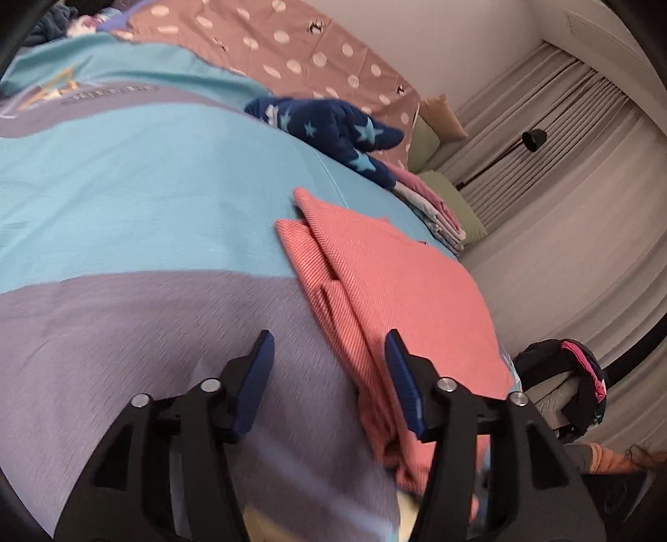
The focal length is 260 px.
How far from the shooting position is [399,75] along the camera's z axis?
109.3cm

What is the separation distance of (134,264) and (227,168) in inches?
4.48

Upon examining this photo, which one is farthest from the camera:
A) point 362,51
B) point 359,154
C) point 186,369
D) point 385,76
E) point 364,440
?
point 385,76

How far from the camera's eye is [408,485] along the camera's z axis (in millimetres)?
99

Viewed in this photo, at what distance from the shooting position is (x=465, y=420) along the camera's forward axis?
0.058 meters

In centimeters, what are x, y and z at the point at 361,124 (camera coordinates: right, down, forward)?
(5.0, -24.6, 38.1)

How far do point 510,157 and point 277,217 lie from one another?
66.95 inches

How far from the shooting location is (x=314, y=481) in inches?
3.45

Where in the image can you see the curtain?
[563,167]

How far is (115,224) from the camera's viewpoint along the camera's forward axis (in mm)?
108

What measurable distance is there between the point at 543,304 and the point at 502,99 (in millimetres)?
1426

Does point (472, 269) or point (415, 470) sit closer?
point (415, 470)

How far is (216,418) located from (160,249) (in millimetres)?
95

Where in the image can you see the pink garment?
(400,284)

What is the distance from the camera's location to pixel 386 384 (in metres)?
0.123

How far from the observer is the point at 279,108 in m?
0.445

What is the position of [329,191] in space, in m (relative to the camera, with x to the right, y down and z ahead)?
(-0.002, -0.085, 0.269)

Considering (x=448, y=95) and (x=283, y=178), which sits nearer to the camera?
(x=283, y=178)

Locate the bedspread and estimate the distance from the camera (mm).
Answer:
[125, 200], 119 mm

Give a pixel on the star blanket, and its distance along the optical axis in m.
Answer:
(334, 125), 0.351 m

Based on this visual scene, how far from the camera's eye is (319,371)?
12.8 cm
